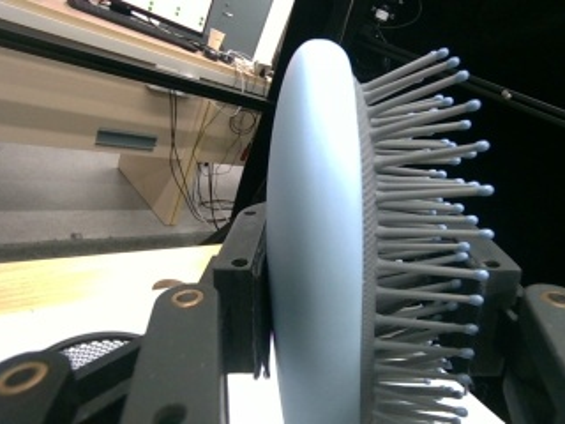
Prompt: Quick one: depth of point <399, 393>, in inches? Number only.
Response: 3.1

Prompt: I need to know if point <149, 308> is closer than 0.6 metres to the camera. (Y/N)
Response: Y

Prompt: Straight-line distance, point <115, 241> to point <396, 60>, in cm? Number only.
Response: 122.7

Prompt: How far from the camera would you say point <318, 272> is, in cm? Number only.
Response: 7.0

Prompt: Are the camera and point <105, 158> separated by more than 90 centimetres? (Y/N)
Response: Y

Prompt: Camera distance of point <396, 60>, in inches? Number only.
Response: 50.6

